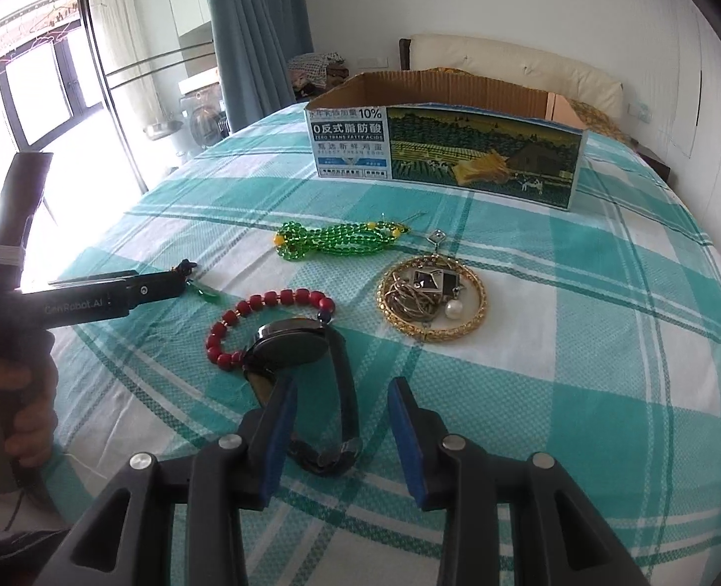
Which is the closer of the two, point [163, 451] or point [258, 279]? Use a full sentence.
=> Looking at point [163, 451] and point [258, 279], the camera sits closer to point [163, 451].
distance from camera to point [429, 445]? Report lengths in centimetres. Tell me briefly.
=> The photo places point [429, 445] at a depth of 7.3 centimetres.
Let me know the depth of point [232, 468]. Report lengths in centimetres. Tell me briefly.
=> Point [232, 468] lies at roughly 6.0 centimetres from the camera.
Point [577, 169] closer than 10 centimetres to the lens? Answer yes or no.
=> No.
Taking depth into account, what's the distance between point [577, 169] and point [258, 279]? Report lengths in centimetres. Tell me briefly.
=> The distance of point [577, 169] from point [258, 279] is about 29.7 centimetres.
